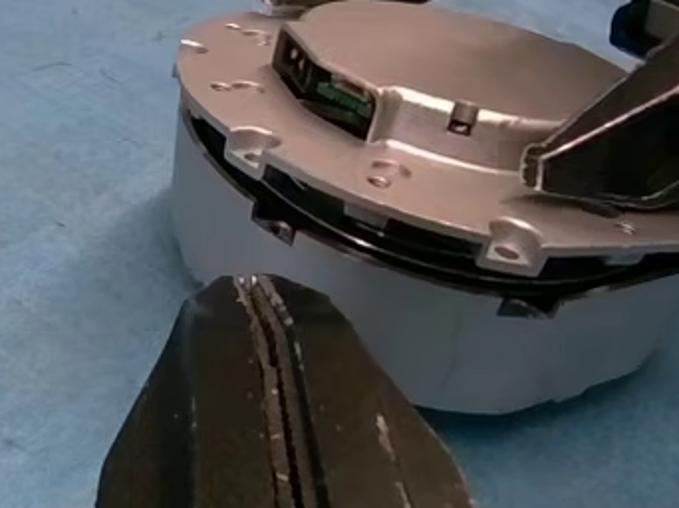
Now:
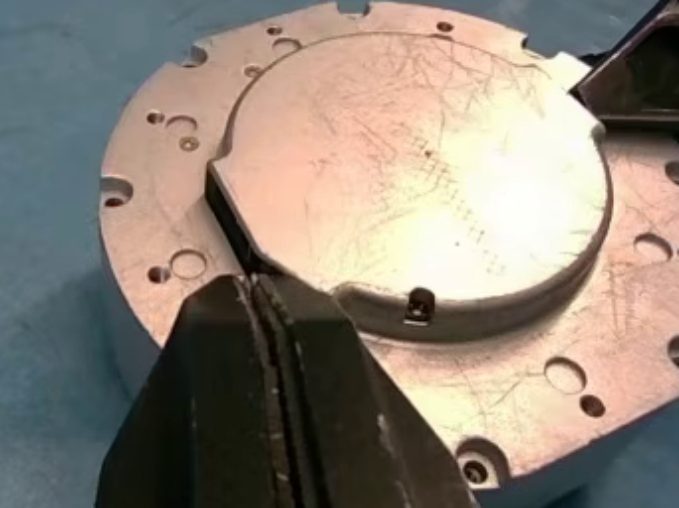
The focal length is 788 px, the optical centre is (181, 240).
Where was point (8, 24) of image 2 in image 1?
out of view
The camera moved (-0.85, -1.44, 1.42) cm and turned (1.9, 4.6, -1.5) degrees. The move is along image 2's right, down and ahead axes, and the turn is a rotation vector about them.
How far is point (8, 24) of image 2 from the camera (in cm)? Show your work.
Match in image 1: out of view, so can't triangulate
Estimated depth ≈ 24.2 cm
